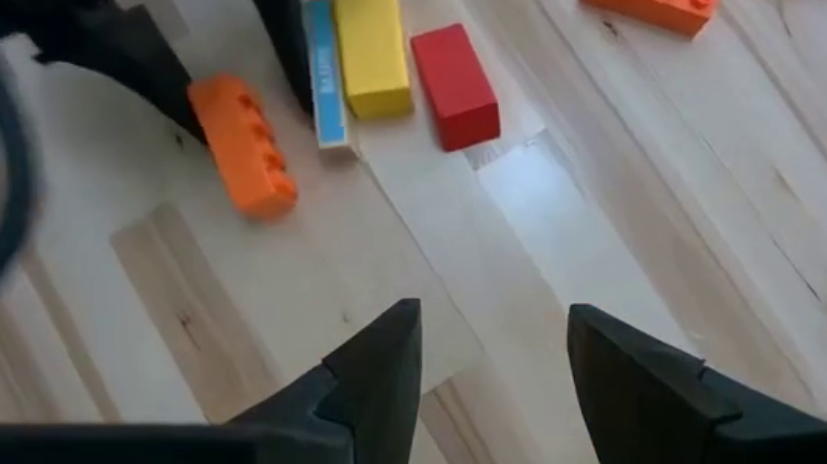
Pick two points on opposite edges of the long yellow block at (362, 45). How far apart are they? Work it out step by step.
Physical size ≈ 2.9 cm
Edges: (340, 48), (402, 40)
Apparent size = √((402 − 340)² + (48 − 40)²) = 63 px
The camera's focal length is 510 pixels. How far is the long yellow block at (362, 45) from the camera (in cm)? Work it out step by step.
Distance from the camera = focal length × physical size ÷ apparent size = 510 × 2.9 ÷ 63 = 23.5 cm
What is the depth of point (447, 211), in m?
0.256
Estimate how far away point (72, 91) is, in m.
0.266
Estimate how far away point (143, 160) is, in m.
0.262
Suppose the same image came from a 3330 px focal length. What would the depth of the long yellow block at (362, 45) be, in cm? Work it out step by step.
Distance from the camera = focal length × physical size ÷ apparent size = 3330 × 2.9 ÷ 63 = 153.3 cm
